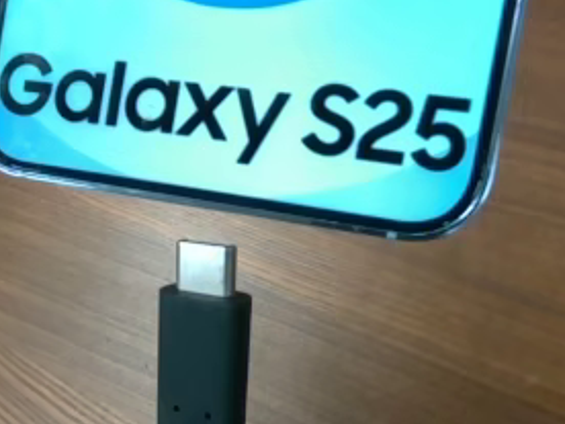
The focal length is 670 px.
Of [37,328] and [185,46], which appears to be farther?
[37,328]

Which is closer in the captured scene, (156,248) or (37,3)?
(37,3)

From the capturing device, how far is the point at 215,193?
87 mm

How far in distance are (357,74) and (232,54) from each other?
16 millimetres

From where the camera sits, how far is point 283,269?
451 millimetres

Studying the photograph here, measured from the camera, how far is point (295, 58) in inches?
3.39

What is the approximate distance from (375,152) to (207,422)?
0.146ft

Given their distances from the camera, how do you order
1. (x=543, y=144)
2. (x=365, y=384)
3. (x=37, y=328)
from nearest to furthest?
(x=365, y=384), (x=543, y=144), (x=37, y=328)

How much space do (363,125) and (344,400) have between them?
0.347 metres

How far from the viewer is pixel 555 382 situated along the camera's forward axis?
385mm

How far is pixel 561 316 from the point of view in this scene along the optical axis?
0.400m

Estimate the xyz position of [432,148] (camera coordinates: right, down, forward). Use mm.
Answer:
(17, -7, 82)

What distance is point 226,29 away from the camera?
8.8cm

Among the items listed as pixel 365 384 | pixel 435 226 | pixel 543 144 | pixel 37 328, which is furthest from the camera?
pixel 37 328

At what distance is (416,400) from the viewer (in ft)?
1.303

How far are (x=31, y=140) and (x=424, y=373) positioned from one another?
349 mm

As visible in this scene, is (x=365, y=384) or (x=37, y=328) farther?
(x=37, y=328)

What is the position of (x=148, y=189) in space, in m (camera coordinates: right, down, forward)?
(-0.018, -0.003, 0.089)

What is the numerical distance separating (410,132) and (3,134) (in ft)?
0.185

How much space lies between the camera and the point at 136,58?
0.090 metres

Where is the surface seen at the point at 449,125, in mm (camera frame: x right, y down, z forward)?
(19, -10, 82)

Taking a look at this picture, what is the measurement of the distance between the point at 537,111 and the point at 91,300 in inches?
13.03

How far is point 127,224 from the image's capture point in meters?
0.495
